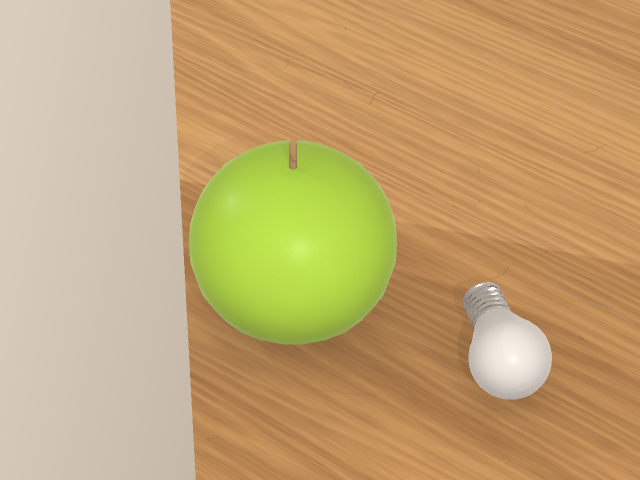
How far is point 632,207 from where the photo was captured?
2.176ft

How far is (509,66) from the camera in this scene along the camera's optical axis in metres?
0.731

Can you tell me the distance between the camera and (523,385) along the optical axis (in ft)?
1.880

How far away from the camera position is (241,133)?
2.280ft

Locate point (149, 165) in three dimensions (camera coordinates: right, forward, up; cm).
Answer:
(-4.0, 42.3, 1.8)

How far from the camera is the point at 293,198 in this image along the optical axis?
568mm

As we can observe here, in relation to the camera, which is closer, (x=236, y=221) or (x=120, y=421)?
(x=120, y=421)

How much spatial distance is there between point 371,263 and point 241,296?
4.3cm

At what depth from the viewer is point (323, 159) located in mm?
582

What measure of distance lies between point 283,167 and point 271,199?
14 millimetres

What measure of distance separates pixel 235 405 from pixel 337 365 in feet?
0.126

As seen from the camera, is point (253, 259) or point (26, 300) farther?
point (253, 259)

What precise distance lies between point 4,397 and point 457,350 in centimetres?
26.9

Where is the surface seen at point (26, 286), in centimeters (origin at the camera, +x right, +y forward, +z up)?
(-5.9, 35.9, -0.9)

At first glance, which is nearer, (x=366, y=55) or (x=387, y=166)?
(x=387, y=166)

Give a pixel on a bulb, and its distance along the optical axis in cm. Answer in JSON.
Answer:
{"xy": [504, 346], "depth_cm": 57.1}

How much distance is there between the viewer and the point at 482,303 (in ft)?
1.949

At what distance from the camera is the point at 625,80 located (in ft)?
2.376
